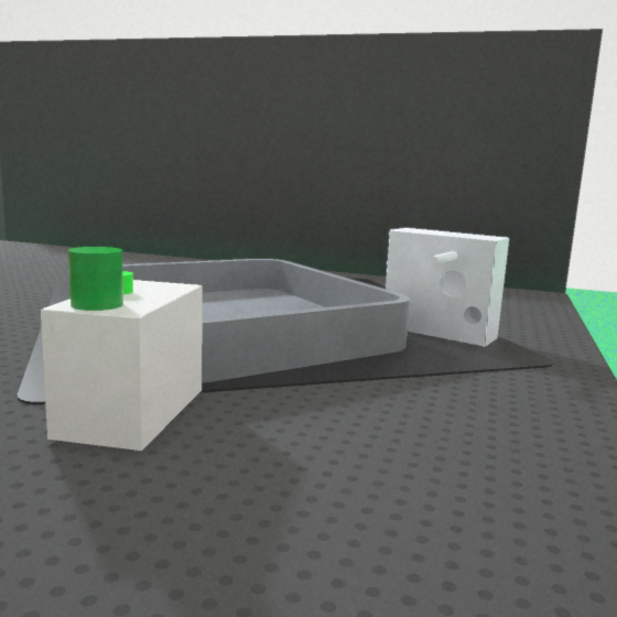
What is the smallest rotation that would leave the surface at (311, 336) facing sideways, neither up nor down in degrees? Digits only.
0
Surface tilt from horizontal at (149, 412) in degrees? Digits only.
90
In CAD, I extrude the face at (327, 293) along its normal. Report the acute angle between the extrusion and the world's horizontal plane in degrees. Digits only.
0
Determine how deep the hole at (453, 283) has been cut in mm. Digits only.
5
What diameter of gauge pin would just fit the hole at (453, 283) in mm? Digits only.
25
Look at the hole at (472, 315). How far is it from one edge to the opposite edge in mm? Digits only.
17
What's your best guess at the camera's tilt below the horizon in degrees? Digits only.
13
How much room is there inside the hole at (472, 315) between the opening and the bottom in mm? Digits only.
17
